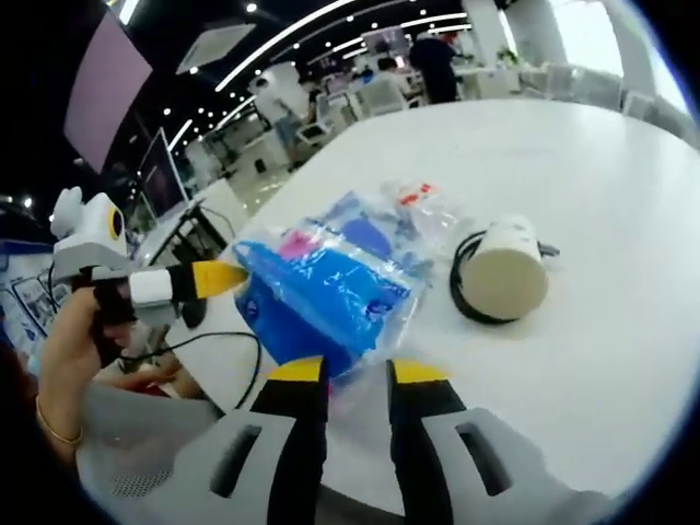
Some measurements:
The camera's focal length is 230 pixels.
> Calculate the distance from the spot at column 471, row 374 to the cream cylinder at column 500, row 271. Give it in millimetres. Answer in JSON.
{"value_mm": 87}
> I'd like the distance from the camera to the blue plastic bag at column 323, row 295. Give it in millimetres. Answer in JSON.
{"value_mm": 129}
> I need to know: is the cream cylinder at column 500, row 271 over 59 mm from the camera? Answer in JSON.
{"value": true}
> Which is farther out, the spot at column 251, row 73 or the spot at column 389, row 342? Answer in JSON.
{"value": "spot at column 251, row 73"}
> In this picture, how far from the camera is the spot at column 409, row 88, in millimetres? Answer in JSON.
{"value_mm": 2036}
